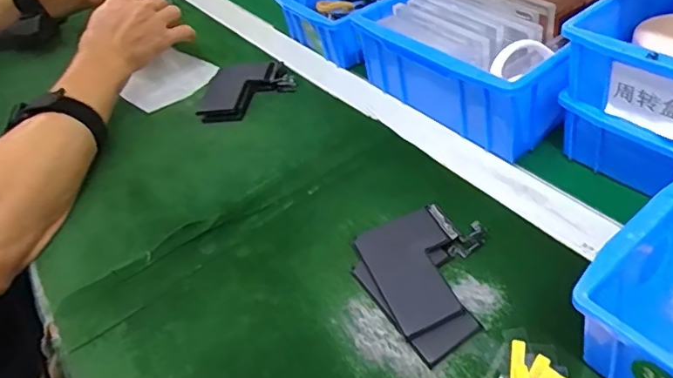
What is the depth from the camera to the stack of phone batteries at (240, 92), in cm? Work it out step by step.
Edge pixels: (196, 114), (284, 65)
Actual span across the view ≈ 11.0 cm
Span in the image = √((284 - 196)² + (114 - 65)²) = 101 px
Focal length ≈ 530 px
Distance = focal length · actual span / span in the image = 530 · 11.0 / 101 = 57.7 cm
